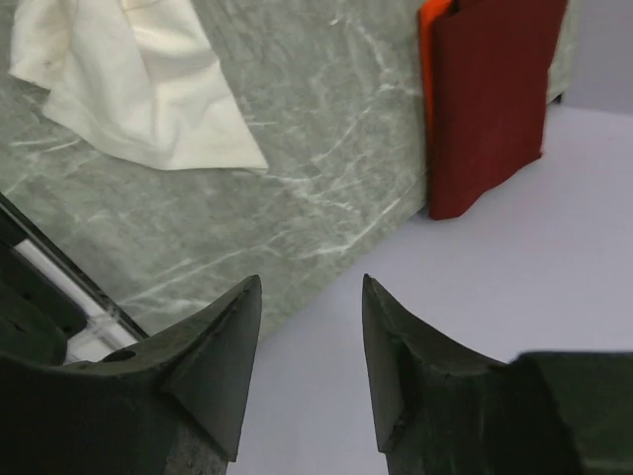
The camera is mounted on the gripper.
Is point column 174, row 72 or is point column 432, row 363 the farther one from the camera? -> The farther one is point column 174, row 72.
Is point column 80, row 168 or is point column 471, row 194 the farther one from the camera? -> The farther one is point column 471, row 194.
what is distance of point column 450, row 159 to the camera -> It's 448 millimeters away.
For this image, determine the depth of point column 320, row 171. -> About 394 millimeters from the camera.
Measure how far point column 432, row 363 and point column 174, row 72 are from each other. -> Roughly 275 millimeters.
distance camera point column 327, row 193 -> The depth is 411 millimeters.
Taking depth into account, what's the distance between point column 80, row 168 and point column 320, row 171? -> They're about 209 millimeters apart.
